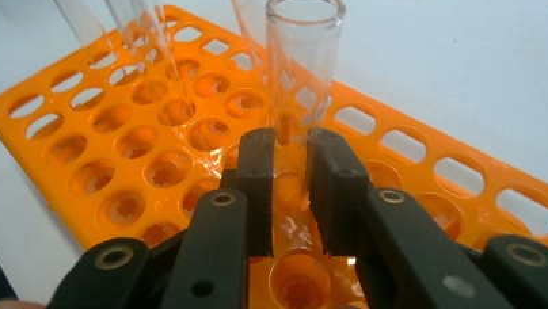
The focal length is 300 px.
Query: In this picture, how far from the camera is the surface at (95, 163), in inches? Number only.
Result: 4.8
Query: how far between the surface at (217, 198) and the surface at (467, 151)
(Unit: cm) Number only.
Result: 10.0
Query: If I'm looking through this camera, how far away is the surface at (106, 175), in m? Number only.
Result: 0.124
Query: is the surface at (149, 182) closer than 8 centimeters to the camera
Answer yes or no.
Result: no
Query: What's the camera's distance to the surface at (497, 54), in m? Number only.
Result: 0.219
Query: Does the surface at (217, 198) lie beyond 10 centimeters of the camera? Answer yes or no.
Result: no
